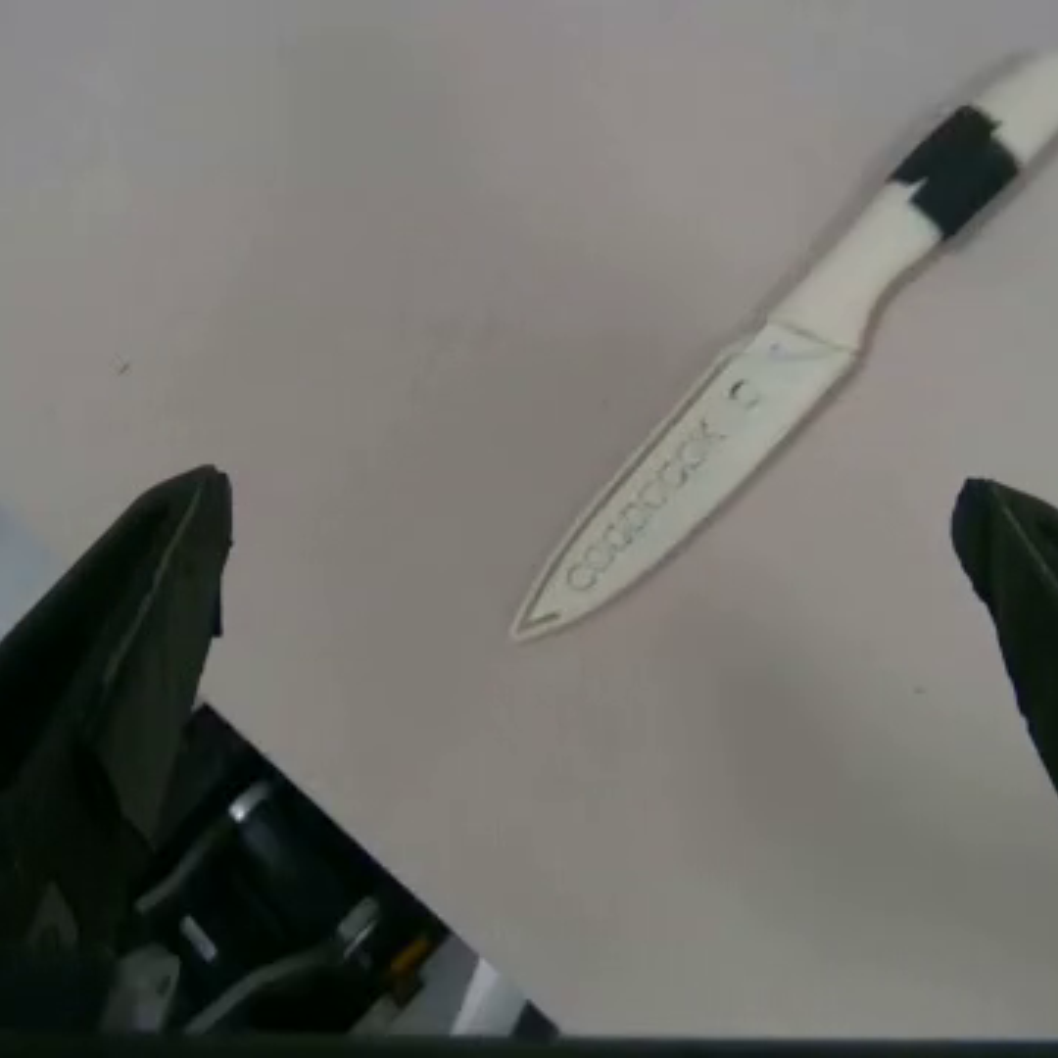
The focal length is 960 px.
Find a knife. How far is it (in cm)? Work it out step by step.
Position in the image: (797, 348)
Opposite edges: (770, 314), (842, 379)
Span in the image = √((842 − 770)² + (379 − 314)²) = 97 px
Physical span ≈ 2.4 cm
Depth = focal length × physical span / span in the image = 960 × 2.4 / 97 = 23.8 cm
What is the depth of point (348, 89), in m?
0.282
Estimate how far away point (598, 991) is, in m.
0.234
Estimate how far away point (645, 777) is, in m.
0.238
